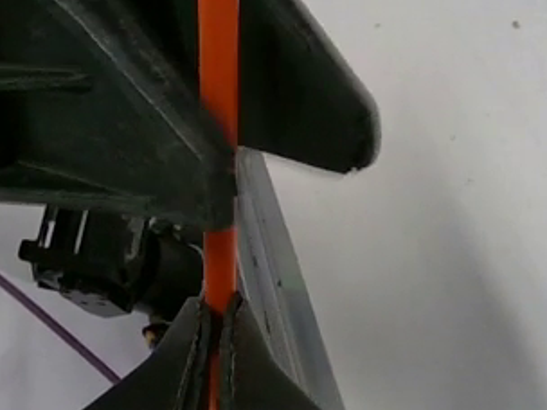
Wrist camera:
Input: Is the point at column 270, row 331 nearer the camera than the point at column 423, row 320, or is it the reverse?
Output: The point at column 423, row 320
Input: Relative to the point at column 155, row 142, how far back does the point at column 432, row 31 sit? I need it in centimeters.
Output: 37.8 centimeters
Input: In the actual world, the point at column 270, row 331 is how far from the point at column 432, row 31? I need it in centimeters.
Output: 24.0 centimeters
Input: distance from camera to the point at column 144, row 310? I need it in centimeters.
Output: 52.3 centimeters
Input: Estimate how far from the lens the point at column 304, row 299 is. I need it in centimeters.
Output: 48.7 centimeters
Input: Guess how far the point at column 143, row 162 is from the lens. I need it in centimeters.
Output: 12.4 centimeters
